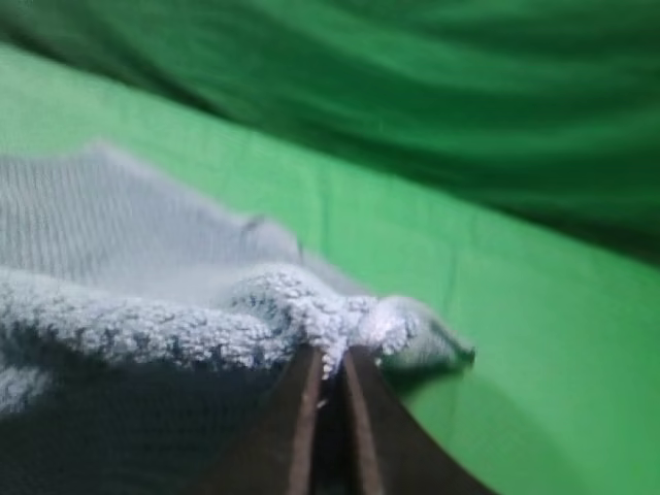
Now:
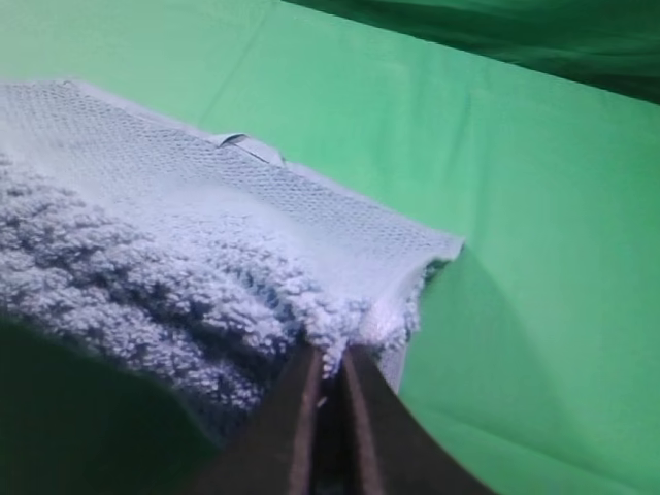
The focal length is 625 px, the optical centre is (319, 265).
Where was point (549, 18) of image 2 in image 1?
[537, 168]
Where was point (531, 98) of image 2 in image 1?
[520, 257]
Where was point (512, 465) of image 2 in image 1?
out of view
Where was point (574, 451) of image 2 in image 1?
out of view
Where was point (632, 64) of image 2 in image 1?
[626, 215]
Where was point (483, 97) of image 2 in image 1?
[469, 256]
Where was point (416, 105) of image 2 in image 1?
[398, 266]
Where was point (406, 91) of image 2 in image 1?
[388, 249]
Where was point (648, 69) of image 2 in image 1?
[642, 221]
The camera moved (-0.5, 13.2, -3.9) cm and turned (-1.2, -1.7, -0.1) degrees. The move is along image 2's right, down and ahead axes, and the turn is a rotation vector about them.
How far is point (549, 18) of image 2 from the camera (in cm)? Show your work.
Match in image 1: (537, 168)
Lens distortion: small
Corrected for the turn = (537, 168) rotated by (1.2, 1.7, 0.1) degrees = (559, 154)
Shift in y = 154 - 18 = 136 px
Pixels from centre = 154 - 265 = -111 px
Depth = (focal length * move down - pixels from centre * move ahead) / shift = (625 * 13.2 - (-111) * (-3.9)) / 136 = (8250 - 432.9) / 136 = 7817.1 / 136 = 57.5 cm
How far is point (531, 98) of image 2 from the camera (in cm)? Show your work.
Match in image 1: (520, 257)
Lens distortion: small
Corrected for the turn = (520, 257) rotated by (1.2, 1.7, 0.1) degrees = (541, 244)
Shift in y = 244 - 98 = 146 px
Pixels from centre = 244 - 265 = -21 px
Depth = (focal length * move down - pixels from centre * move ahead) / shift = (625 * 13.2 - (-21) * (-3.9)) / 146 = (8250 - 81.9) / 146 = 8168.1 / 146 = 55.9 cm
